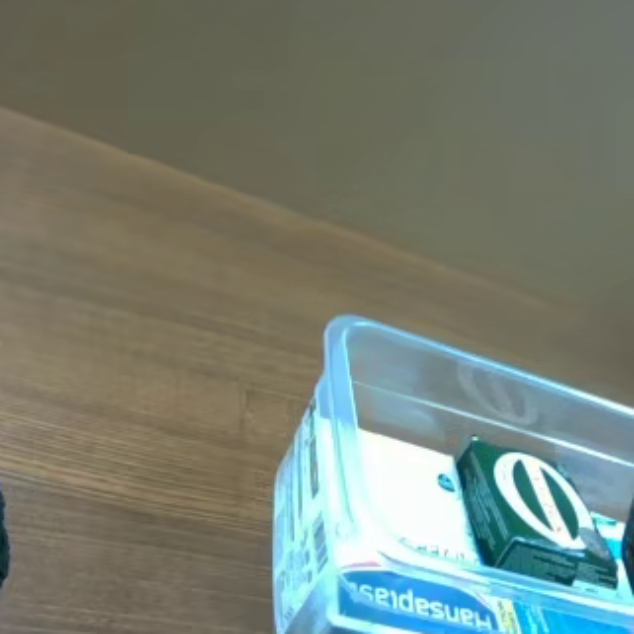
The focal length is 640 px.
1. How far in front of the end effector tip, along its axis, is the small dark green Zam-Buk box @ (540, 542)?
about 13.9 centimeters
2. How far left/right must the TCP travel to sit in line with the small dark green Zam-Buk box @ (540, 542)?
right 10.0 centimeters
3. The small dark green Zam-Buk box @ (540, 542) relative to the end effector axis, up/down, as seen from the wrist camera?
down 15.8 centimeters
